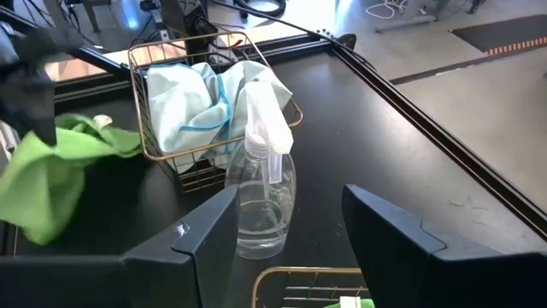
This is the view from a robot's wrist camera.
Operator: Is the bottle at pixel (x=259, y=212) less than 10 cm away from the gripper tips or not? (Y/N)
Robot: N
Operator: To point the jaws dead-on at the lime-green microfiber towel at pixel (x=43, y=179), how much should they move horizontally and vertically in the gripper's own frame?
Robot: Go 28.4 cm left and 9.0 cm down.
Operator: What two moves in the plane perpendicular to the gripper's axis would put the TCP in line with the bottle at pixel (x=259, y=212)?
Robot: Move the gripper 2.5 cm left and 11.4 cm down.
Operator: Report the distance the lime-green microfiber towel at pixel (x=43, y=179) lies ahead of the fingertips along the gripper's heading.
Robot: It's 20.0 cm.
